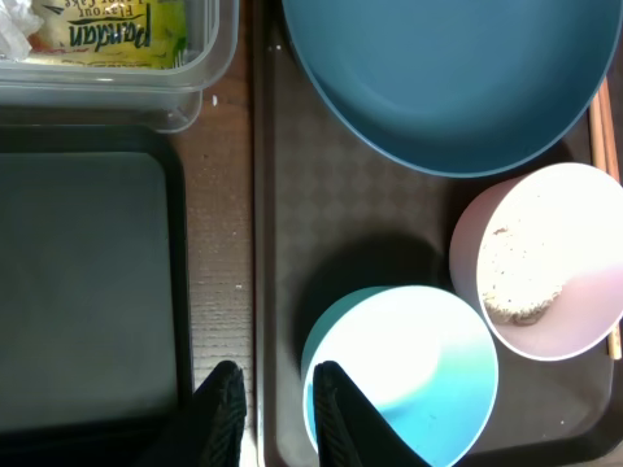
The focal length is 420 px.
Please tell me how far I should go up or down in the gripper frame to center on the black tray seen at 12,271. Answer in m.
Down: 0.047 metres
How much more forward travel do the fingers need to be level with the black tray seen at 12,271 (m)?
0.126 metres
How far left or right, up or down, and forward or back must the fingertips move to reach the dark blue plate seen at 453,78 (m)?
Right: 0.116 metres, up: 0.044 metres, forward: 0.218 metres
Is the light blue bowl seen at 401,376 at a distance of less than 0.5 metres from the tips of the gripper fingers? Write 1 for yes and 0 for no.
1
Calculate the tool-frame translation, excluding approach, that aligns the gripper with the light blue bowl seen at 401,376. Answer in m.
Right: 0.086 metres, down: 0.137 metres
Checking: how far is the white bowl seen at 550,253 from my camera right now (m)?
0.291 metres
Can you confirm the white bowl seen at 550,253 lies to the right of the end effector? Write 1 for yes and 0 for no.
1
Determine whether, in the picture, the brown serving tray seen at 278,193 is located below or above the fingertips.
Above
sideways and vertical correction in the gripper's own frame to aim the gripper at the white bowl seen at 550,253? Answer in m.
Right: 0.193 metres, down: 0.068 metres
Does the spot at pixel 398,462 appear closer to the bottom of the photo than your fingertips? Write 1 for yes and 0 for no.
1
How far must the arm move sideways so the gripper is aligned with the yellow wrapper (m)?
Left: 0.083 metres
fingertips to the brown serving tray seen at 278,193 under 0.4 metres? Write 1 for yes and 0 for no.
1
